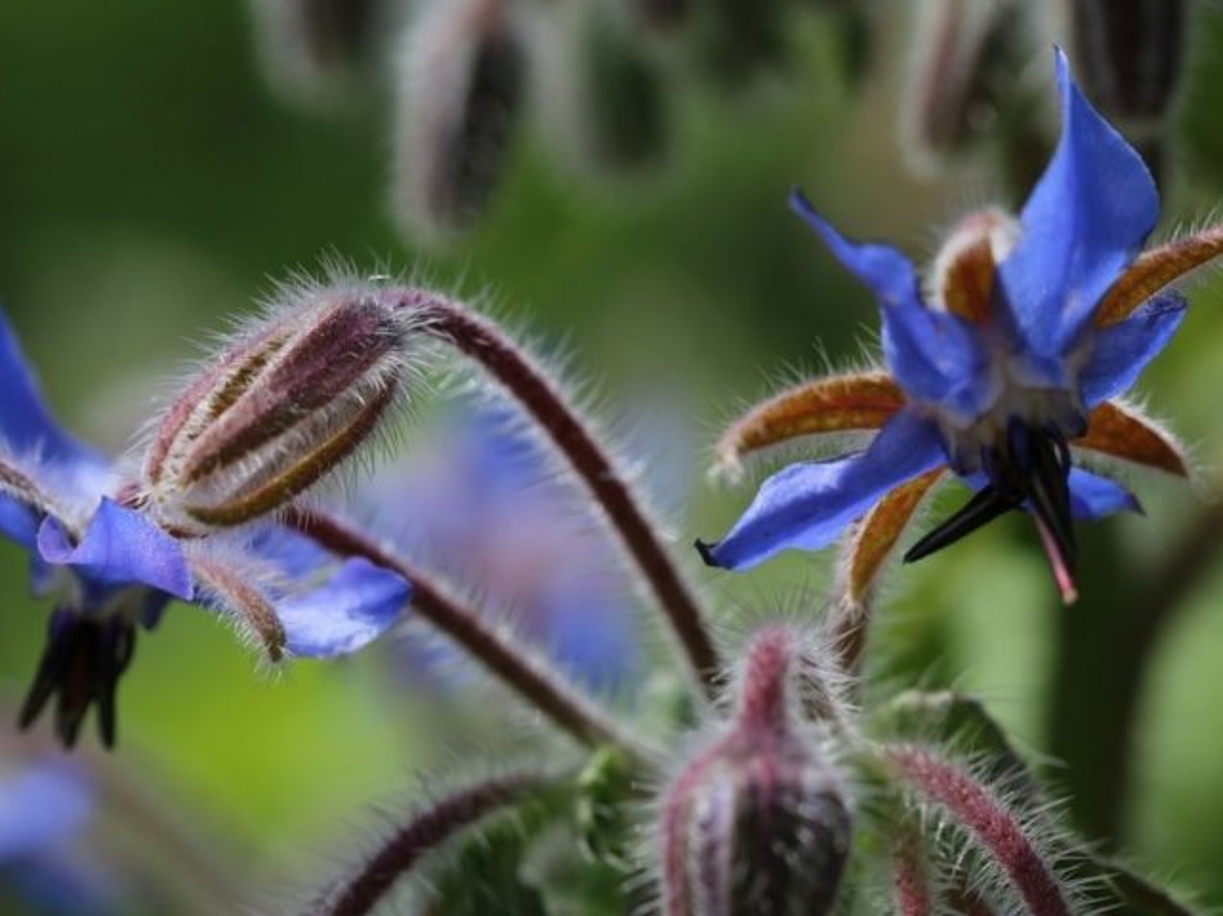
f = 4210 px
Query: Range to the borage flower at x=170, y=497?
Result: 6.3 in
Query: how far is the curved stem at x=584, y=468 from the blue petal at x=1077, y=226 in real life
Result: 1.1 in
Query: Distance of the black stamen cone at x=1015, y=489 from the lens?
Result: 6.4 in
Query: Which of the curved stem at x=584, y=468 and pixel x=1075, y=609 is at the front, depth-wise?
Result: the curved stem at x=584, y=468
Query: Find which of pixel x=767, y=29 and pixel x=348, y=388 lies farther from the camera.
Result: pixel x=767, y=29
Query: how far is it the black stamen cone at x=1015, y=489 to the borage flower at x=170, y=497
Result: 1.3 in
